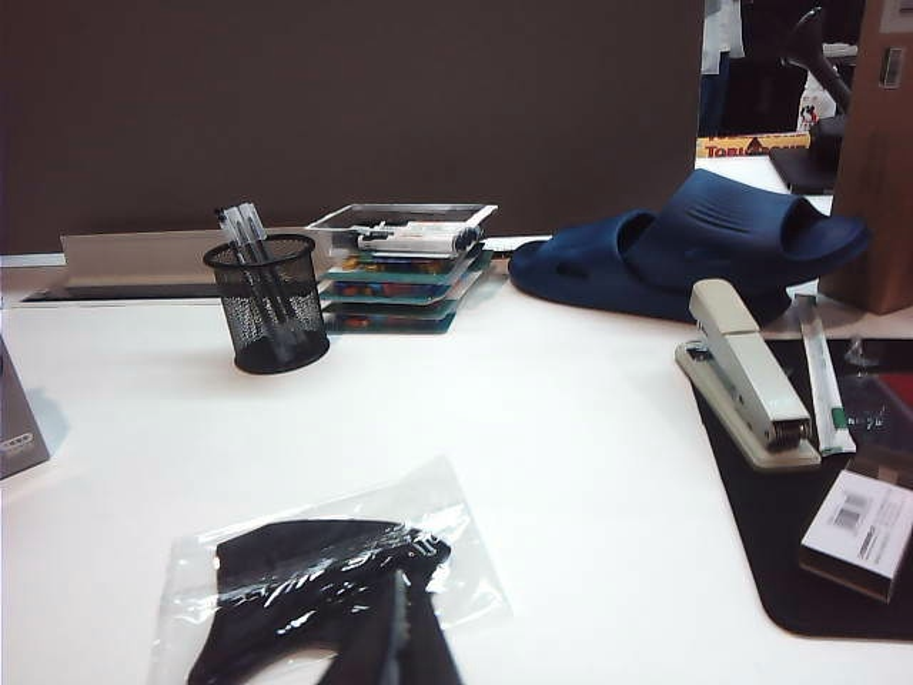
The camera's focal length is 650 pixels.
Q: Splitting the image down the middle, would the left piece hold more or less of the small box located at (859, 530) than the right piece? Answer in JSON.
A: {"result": "less"}
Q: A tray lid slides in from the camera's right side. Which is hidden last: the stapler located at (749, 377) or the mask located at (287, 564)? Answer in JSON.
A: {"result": "the mask"}
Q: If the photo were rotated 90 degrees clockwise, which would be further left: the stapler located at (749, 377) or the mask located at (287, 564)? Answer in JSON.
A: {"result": "the mask"}
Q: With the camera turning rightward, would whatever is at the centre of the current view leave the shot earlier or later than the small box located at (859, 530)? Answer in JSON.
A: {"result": "earlier"}
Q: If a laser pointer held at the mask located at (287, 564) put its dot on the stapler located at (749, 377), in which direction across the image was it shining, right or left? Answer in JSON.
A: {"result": "right"}
